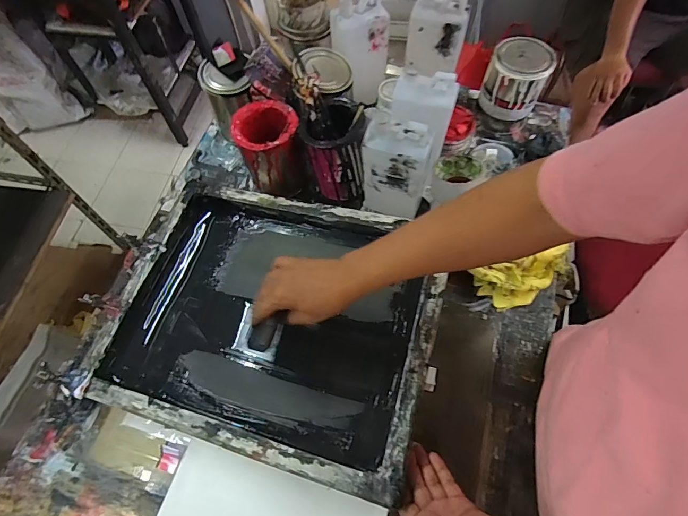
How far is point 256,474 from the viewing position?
569 millimetres

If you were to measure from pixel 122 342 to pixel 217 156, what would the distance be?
1.363 feet

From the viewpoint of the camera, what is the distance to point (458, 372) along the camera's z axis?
2.715 ft

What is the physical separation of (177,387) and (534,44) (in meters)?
0.868

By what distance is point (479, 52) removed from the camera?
174.9cm

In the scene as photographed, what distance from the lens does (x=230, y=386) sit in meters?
0.583

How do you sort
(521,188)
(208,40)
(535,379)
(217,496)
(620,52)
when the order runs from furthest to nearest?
(208,40), (620,52), (535,379), (217,496), (521,188)

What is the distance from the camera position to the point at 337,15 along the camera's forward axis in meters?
0.667

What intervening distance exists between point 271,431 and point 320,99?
20.54 inches

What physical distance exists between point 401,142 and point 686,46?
1542mm

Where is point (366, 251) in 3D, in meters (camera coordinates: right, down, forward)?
(0.026, -0.008, 0.454)

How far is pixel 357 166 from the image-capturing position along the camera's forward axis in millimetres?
648

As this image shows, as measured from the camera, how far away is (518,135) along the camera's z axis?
82.6 centimetres

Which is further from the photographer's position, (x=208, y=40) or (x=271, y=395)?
(x=208, y=40)

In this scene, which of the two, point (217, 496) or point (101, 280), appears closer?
point (217, 496)

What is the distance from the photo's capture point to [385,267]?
0.438m

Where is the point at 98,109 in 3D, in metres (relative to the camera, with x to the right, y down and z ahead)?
(-1.387, -0.838, 2.166)

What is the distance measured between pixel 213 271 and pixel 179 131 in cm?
148.5

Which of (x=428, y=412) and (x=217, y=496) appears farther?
(x=428, y=412)

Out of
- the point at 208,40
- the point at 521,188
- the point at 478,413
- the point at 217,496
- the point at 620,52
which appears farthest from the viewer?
the point at 208,40

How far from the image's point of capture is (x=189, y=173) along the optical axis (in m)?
0.797

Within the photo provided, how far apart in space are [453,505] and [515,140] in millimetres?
690

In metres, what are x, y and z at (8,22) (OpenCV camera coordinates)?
(-1.554, -1.090, 1.766)
